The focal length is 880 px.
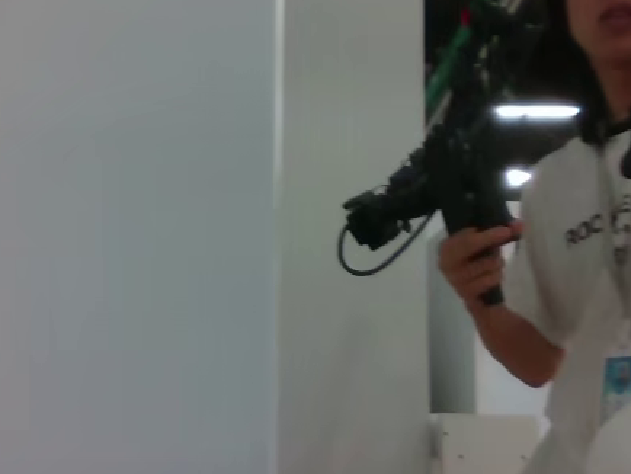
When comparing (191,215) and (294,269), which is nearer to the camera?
(191,215)

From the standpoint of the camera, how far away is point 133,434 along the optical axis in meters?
0.712

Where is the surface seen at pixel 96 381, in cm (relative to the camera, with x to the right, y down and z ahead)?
(-17.9, 11.9, 71.7)

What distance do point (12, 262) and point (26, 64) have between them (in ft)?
0.584

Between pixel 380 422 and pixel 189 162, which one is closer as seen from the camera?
pixel 189 162

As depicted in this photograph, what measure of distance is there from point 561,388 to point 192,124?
55.9cm

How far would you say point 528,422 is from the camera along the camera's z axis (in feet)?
5.519

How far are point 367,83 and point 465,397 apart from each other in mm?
823

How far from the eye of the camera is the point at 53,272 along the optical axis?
733 millimetres

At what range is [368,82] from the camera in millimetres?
1788

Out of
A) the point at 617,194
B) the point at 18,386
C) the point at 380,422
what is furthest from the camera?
the point at 380,422

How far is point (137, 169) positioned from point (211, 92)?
0.095 m

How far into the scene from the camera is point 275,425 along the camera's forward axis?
72.6 cm

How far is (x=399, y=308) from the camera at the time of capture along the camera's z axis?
1.703m

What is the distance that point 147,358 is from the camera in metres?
0.724

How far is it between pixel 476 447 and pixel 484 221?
81.7cm

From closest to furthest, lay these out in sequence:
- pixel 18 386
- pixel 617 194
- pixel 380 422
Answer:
pixel 18 386, pixel 617 194, pixel 380 422

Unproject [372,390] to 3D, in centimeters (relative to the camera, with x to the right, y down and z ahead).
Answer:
(10.7, 28.9, 167.0)

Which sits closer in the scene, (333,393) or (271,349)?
(271,349)

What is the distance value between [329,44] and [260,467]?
122.7 centimetres

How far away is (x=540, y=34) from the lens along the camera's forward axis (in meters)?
1.267

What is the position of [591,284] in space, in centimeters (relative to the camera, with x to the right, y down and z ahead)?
(32.4, 5.6, 106.7)

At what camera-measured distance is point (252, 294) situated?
2.439 feet
